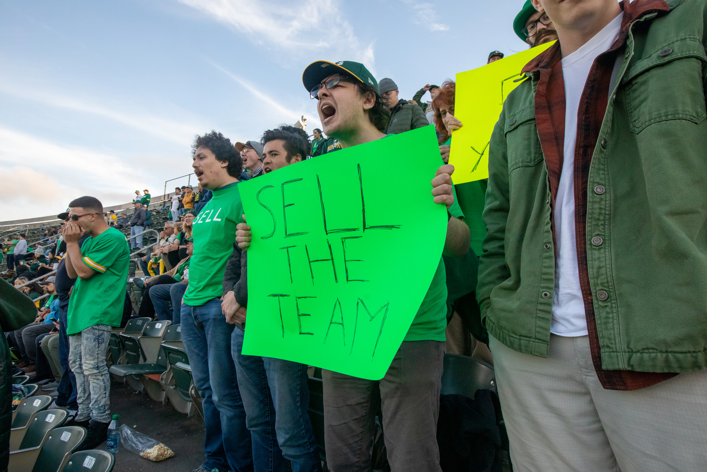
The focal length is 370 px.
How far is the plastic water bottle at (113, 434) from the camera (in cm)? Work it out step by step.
Endpoints: (115, 414), (111, 453)
Actual size ≈ 33.6 cm
Size in pixels = √((115 - 111)² + (453 - 414)²) = 39 px
Distance from the camera = focal length × actual size / size in pixels = 370 × 33.6 / 39 = 318.8 cm
